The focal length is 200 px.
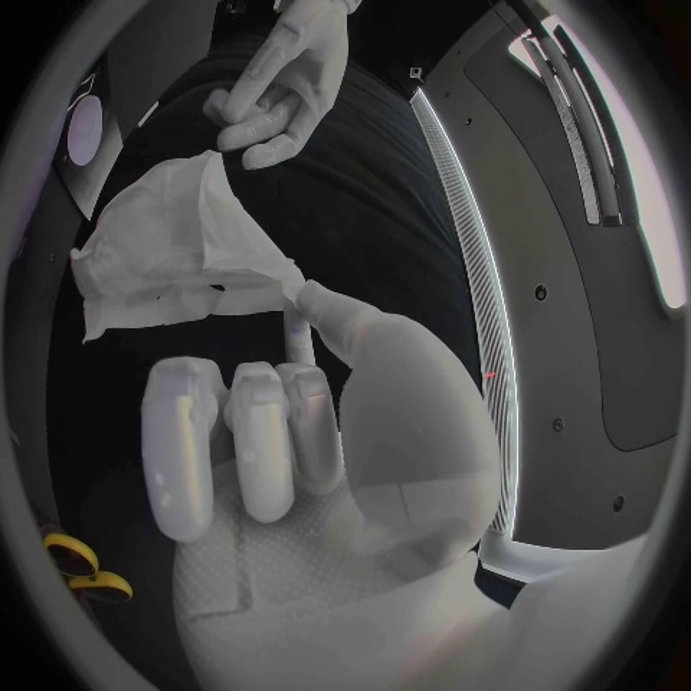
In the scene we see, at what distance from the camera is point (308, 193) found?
634 mm

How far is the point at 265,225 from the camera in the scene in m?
0.538

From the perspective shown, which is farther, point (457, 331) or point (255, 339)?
point (457, 331)

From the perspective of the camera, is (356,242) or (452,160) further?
(452,160)

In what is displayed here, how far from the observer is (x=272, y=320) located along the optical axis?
1.733 ft

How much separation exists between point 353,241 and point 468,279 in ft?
3.067

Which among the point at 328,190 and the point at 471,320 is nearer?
the point at 328,190

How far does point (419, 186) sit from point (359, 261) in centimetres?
87.5

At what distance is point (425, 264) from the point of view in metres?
0.911

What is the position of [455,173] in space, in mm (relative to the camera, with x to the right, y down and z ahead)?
(980, -1165, 1224)

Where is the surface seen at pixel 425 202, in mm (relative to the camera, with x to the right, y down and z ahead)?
(563, -754, 1074)

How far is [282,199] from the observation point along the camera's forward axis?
0.578m

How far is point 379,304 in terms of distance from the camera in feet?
2.308

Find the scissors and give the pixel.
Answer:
[79, 565]

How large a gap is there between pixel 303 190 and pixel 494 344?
1225mm

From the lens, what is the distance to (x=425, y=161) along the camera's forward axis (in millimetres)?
1262

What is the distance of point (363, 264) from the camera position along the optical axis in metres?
0.697

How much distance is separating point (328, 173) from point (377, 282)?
1.436ft
